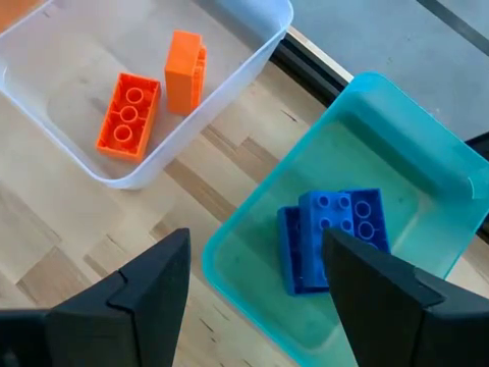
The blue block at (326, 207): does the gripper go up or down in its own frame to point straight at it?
It's down.

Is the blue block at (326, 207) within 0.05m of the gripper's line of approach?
No.

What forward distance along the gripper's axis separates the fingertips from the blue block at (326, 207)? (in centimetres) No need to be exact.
Around 11cm forward.

